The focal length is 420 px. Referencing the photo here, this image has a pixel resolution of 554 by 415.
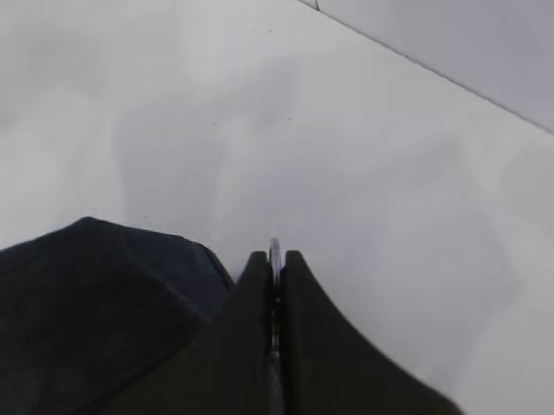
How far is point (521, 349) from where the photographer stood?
0.789 feet

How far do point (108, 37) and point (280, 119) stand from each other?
248 millimetres

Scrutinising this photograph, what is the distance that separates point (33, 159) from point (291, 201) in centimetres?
26.7

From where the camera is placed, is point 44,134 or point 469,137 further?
point 44,134

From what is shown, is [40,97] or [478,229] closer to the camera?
[478,229]

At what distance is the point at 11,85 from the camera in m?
0.479

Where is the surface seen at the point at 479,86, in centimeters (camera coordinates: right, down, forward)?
(14.9, -7.8, 31.9)

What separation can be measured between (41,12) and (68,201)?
0.302 metres

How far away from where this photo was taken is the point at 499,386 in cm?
23.5

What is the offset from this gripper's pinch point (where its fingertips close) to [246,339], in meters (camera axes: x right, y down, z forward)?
(-0.005, 0.001, -0.045)

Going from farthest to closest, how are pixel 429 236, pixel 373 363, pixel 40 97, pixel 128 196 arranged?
pixel 40 97 → pixel 128 196 → pixel 429 236 → pixel 373 363

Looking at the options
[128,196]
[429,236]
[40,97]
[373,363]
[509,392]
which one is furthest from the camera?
[40,97]

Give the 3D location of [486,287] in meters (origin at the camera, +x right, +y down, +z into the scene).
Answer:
(0.126, 0.058, 0.260)

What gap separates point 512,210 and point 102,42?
1.429 feet

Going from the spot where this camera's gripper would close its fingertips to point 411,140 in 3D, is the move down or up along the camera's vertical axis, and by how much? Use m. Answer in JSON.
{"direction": "up", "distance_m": 0.064}

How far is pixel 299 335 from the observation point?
0.255 ft

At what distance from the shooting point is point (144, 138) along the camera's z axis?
391 mm

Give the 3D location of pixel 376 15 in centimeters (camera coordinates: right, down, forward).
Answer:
(8.0, -14.5, 35.2)

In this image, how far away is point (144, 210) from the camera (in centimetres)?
35.4

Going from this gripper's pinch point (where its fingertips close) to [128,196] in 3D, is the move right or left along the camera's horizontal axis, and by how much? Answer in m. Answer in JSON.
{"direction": "left", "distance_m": 0.128}

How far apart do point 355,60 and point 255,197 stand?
5.94 inches

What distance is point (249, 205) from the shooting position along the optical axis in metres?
0.331

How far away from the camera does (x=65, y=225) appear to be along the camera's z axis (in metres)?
0.367

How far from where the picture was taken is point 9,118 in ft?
1.482

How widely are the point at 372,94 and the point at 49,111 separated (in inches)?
12.85

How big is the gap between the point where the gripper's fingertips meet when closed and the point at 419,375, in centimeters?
17.1

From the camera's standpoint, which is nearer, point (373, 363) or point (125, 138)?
point (373, 363)
